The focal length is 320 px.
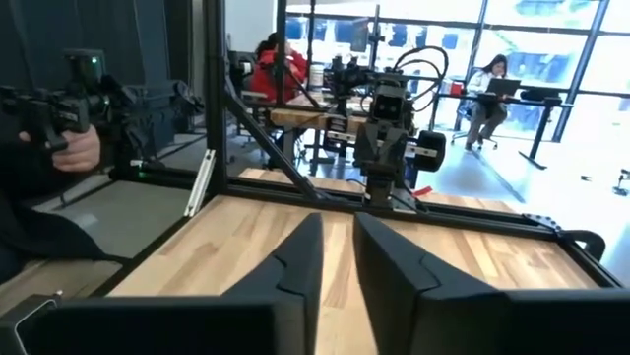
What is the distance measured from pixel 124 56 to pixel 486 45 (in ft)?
13.079

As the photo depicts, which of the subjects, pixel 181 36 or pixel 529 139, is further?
pixel 529 139

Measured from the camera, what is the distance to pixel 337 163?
9.769ft

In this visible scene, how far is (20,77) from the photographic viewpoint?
1.947 m

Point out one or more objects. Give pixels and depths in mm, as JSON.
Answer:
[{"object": "table", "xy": [299, 118], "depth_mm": 1670}]

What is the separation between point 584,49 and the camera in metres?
3.709

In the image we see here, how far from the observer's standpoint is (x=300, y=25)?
3.571 meters

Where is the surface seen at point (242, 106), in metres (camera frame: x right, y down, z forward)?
(-0.147, -0.141, 0.670)

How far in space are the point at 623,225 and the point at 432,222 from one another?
2811mm

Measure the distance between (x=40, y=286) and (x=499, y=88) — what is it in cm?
414.5

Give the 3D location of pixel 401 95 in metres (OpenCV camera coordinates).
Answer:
(0.139, -0.126, 0.506)

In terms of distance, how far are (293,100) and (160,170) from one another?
131.0 centimetres

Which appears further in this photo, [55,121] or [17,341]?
[55,121]

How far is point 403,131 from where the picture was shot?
20.01 inches

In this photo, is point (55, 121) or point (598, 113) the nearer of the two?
point (55, 121)

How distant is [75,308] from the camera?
0.034 m

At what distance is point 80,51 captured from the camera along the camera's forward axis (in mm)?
612

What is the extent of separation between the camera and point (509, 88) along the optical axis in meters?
3.570
